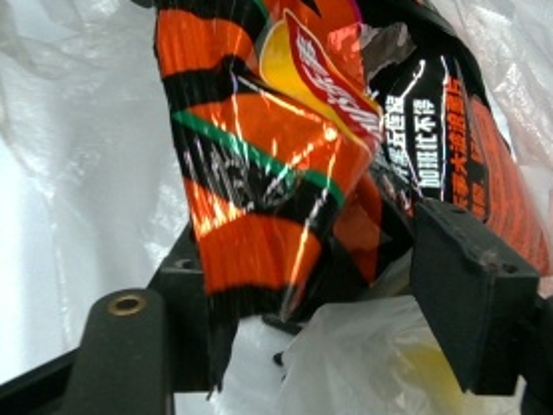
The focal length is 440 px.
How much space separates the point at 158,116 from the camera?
0.252m

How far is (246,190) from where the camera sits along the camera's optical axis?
0.275ft

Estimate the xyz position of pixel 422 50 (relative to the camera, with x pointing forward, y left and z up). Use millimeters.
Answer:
(130, -44, 48)

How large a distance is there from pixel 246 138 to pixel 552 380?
6.6 cm

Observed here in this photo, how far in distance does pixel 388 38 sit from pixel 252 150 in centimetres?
6.9

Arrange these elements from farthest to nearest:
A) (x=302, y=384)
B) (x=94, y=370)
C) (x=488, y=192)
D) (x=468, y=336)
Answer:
(x=302, y=384) → (x=488, y=192) → (x=468, y=336) → (x=94, y=370)

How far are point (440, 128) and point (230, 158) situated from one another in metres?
0.071

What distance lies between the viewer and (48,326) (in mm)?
183

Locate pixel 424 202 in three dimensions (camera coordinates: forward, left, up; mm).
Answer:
(103, -35, 1)

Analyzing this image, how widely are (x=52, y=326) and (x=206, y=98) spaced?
0.145 metres

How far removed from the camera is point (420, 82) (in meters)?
0.127

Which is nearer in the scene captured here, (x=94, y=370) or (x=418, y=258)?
(x=94, y=370)

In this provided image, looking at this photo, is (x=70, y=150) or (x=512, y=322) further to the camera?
(x=70, y=150)

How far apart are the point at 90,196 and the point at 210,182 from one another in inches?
6.15

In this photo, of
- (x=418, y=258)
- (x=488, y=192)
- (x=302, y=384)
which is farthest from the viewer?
(x=302, y=384)

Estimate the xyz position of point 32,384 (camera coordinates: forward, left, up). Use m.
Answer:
(0.066, 0.036, -0.026)

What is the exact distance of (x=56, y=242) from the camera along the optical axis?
20.3cm

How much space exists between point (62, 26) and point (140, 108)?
70 mm

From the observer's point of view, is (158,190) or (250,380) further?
(158,190)

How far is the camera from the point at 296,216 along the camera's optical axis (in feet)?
0.272

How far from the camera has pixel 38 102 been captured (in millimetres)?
244

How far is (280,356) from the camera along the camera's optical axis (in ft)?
0.621

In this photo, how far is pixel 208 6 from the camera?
8.9 cm
